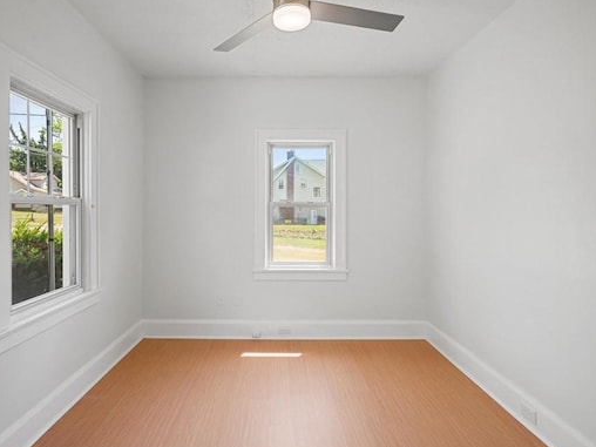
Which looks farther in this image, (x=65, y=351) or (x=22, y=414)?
(x=65, y=351)

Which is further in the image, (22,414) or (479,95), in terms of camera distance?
(479,95)

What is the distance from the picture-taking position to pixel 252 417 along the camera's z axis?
8.50ft

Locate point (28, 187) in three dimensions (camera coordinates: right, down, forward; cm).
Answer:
(-166, -22, 235)

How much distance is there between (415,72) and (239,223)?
2.36m

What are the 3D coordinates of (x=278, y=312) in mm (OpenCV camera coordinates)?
(-212, 943, 4242)

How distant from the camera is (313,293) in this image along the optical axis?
426cm

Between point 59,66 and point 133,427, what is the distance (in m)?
2.34

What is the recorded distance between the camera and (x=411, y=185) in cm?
431

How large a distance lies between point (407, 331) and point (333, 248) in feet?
3.79

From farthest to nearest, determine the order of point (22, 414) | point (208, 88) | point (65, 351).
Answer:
point (208, 88) > point (65, 351) > point (22, 414)

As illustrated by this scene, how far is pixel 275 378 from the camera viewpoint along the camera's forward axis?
3.21 meters

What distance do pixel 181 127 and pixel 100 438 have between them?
9.60 ft

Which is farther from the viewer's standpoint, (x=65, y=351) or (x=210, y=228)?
(x=210, y=228)

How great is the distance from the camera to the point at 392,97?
4.24m

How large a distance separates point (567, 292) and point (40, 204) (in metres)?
3.19

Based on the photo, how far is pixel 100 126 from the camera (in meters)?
3.08

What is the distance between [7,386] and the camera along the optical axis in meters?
2.02

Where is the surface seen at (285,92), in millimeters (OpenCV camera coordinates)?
(-135, -1378, 4170)

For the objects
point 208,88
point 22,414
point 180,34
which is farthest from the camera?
point 208,88

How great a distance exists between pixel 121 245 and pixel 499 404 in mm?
3251

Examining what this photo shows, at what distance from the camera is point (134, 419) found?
8.24 feet

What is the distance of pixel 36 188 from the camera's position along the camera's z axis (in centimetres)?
244
